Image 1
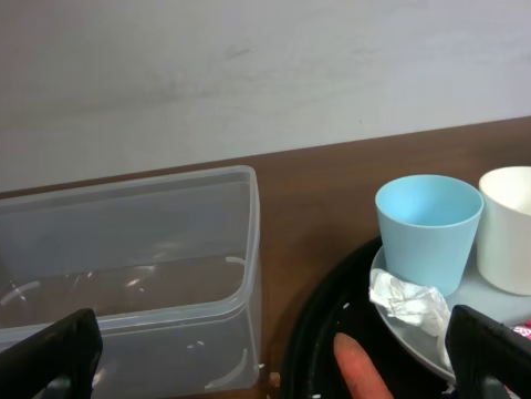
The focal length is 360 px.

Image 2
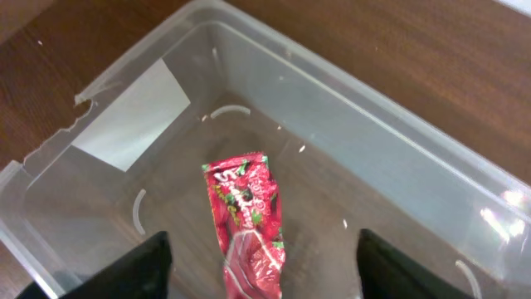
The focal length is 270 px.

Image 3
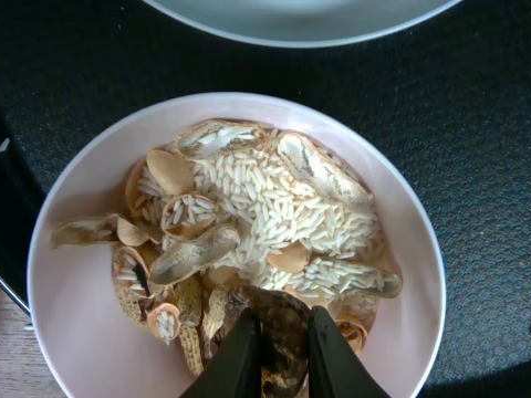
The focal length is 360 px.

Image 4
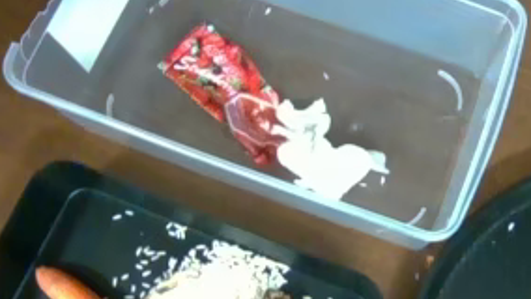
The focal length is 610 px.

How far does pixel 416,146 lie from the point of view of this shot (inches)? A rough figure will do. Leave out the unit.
19

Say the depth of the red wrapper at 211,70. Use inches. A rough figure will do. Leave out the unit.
20

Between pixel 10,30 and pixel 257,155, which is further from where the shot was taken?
pixel 10,30

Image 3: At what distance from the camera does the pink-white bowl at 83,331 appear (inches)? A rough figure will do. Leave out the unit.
5

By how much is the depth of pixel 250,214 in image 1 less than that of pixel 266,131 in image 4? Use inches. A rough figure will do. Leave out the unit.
8

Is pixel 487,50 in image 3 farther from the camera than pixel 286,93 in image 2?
no

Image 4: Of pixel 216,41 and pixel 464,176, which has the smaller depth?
pixel 464,176

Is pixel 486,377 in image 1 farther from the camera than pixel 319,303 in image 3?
no

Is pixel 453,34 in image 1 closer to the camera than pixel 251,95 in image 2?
no

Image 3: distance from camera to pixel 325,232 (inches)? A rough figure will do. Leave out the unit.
5

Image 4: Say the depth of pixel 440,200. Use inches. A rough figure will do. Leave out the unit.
18

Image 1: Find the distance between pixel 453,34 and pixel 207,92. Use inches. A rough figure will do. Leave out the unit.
15

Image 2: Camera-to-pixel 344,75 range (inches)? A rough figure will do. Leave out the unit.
7

